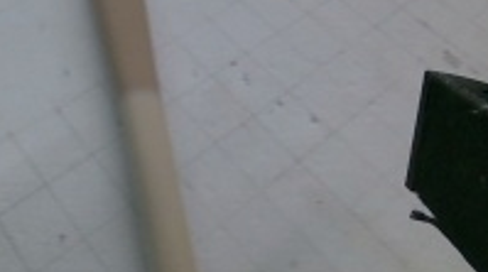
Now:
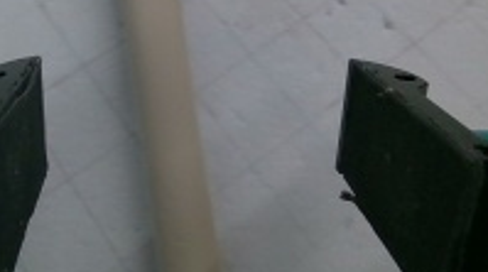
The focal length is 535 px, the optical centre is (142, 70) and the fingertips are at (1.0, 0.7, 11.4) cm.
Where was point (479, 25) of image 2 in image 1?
[379, 119]
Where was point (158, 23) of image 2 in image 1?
[146, 118]
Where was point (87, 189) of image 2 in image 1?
[98, 245]
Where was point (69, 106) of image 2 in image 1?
[82, 184]
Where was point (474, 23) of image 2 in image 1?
[375, 117]
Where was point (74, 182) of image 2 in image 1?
[88, 240]
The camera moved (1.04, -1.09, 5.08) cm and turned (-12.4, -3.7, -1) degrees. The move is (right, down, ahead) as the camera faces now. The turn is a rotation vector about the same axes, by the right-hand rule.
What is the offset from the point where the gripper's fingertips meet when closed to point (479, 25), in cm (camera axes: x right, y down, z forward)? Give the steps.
In image 1: (379, 119)
Lens distortion: small
With the camera's turn undone = (379, 119) rotated by (12.4, 3.7, 1) degrees = (423, 7)
Disparity in x = 423 − 479 = -56 px
Pixels from centre = 423 − 142 = 281 px
Depth = (focal length × move right − pixels from centre × move ahead) ÷ disparity = (535 × 1.04 − 281 × 5.08) ÷ (-56) = (556.4 − 1427.48) ÷ (-56) = -871.08 ÷ (-56) = 15.6 cm
Right of the camera = (x − centre x) × depth ÷ focal length = (479 − 142) × 15.6 ÷ 535 = 9.8 cm
Down from the camera = (y − centre y) × depth ÷ focal length = (25 − 70) × 15.6 ÷ 535 = -1.3 cm
Offset = (right, down, depth) − fingertips = (9.8, -1.3, 15.6) − (1.0, 0.7, 11.4) = (8.8, -2.0, 4.2) cm
Between the fingers? no
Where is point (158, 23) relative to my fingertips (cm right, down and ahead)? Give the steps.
In image 1: (146, 118)
Lens distortion: small
With the camera's turn undone = (146, 118) rotated by (12.4, 3.7, 1) degrees = (181, 2)
Disparity in x = 181 − 158 = 23 px
Pixels from centre = 181 − 142 = 39 px
Depth = (focal length × move right − pixels from centre × move ahead) ÷ disparity = (535 × 1.04 − 39 × 5.08) ÷ 23 = (556.4 − 198.12) ÷ 23 = 358.28 ÷ 23 = 15.6 cm
Right of the camera = (x − centre x) × depth ÷ focal length = (158 − 142) × 15.6 ÷ 535 = 0.5 cm
Down from the camera = (y − centre y) × depth ÷ focal length = (23 − 70) × 15.6 ÷ 535 = -1.4 cm
Offset = (right, down, depth) − fingertips = (0.5, -1.4, 15.6) − (1.0, 0.7, 11.4) = (-0.5, -2.1, 4.2) cm
Between the fingers? no
